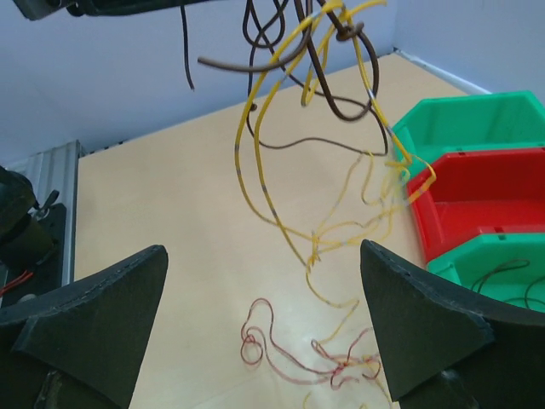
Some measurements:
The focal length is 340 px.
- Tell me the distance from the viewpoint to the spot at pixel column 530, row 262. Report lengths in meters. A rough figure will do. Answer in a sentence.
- The range from the camera to the spot at pixel column 530, row 262 is 0.32 m.
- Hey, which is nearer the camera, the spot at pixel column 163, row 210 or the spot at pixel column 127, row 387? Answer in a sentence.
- Of the spot at pixel column 163, row 210 and the spot at pixel column 127, row 387, the lower depth value goes to the spot at pixel column 127, row 387.
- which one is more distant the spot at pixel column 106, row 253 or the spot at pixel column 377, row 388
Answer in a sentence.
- Of the two, the spot at pixel column 106, row 253 and the spot at pixel column 377, row 388, the farther is the spot at pixel column 106, row 253.
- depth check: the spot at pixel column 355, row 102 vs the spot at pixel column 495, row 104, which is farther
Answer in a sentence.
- Of the spot at pixel column 355, row 102 and the spot at pixel column 495, row 104, the more remote from the camera is the spot at pixel column 355, row 102.
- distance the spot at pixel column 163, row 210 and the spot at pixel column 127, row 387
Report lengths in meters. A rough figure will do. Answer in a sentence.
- The Euclidean distance from the spot at pixel column 163, row 210 to the spot at pixel column 127, row 387 measures 0.42 m.
